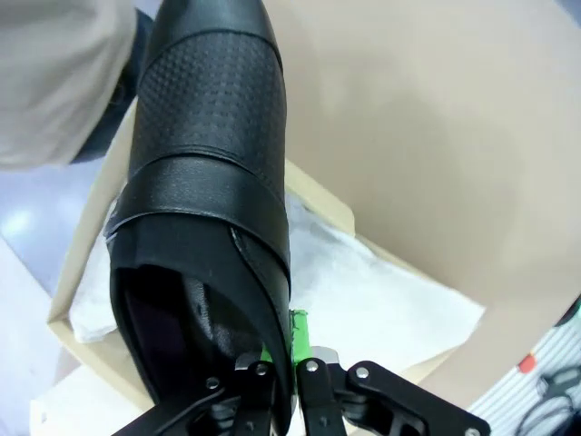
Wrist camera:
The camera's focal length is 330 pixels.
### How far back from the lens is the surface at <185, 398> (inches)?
The depth is 3.5 inches.

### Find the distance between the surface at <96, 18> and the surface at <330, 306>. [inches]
It's about 18.6 inches.

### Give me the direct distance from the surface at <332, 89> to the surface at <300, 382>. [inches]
I get 12.0 inches.

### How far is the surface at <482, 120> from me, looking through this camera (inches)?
About 12.1 inches from the camera.

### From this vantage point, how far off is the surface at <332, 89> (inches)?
The depth is 12.8 inches.

